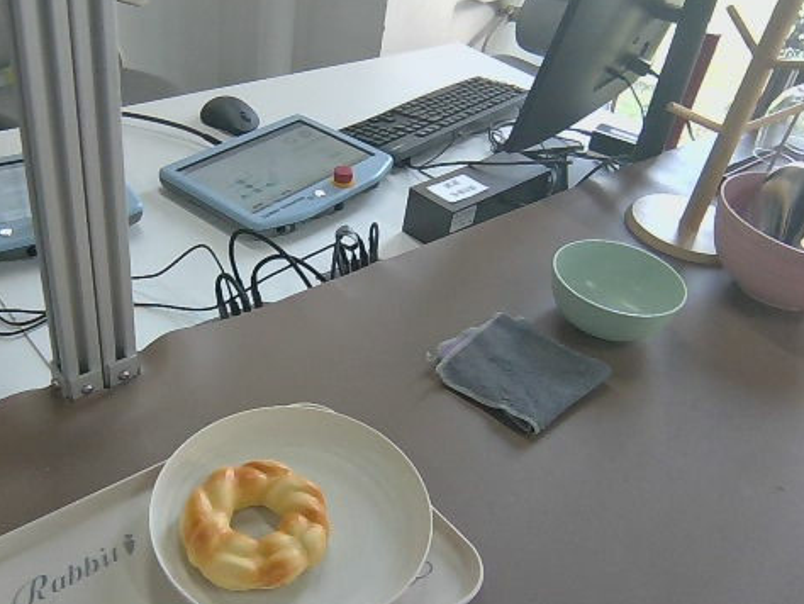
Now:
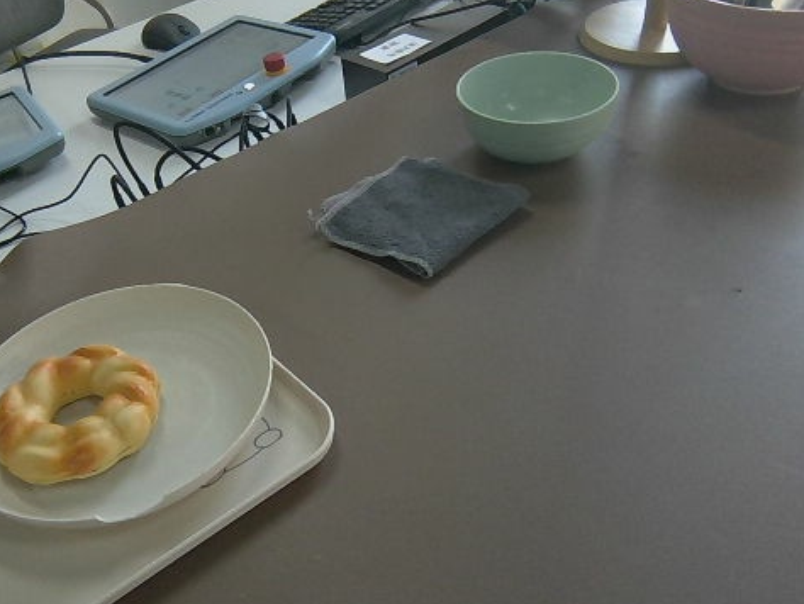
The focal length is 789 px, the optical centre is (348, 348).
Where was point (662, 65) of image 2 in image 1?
[698, 262]
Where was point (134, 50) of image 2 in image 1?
[194, 124]
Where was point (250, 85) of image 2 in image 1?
[319, 192]
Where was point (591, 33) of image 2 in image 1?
[637, 219]
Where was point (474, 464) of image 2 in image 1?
out of view
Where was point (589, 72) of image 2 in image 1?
[657, 270]
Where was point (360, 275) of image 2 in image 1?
[473, 422]
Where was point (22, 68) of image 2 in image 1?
hidden
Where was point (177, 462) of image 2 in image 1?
[346, 582]
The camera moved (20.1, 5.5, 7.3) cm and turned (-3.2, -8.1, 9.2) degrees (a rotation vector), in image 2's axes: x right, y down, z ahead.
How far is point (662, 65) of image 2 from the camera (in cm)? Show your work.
Same point in image 1: (698, 262)
Lens distortion: small
Corrected for the turn = (698, 262) rotated by (3.2, 8.1, -9.2) degrees = (821, 139)
Parallax in x = 821 - 662 = 159 px
Pixels from centre = 821 - 348 = 473 px
Depth = (focal length * move right - pixels from centre * move ahead) / parallax = (789 * 20.1 - 473 * 7.3) / 159 = (15858.9 - 3452.9) / 159 = 12406 / 159 = 78.0 cm
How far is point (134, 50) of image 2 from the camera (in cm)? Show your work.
Same point in image 1: (194, 124)
Lens distortion: small
Corrected for the turn = (194, 124) rotated by (3.2, 8.1, -9.2) degrees = (268, 100)
Parallax in x = 268 - 134 = 134 px
Pixels from centre = 268 - 348 = -80 px
Depth = (focal length * move right - pixels from centre * move ahead) / parallax = (789 * 20.1 - (-80) * 7.3) / 134 = (15858.9 - (-584)) / 134 = 16442.9 / 134 = 122.7 cm
